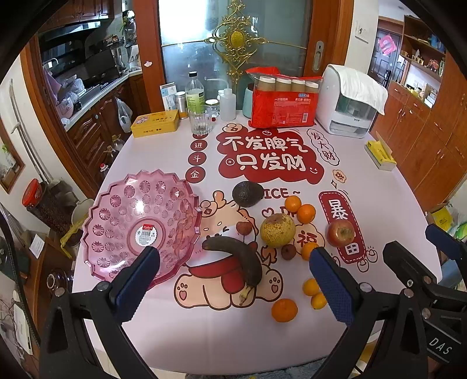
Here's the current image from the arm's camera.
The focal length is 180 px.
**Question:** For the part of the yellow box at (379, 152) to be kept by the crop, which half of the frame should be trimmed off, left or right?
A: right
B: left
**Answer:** B

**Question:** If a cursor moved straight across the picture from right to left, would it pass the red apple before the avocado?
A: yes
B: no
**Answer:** A

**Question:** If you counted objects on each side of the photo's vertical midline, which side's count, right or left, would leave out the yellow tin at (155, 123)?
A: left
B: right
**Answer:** B

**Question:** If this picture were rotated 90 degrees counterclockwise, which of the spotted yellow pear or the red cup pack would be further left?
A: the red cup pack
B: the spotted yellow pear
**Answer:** A

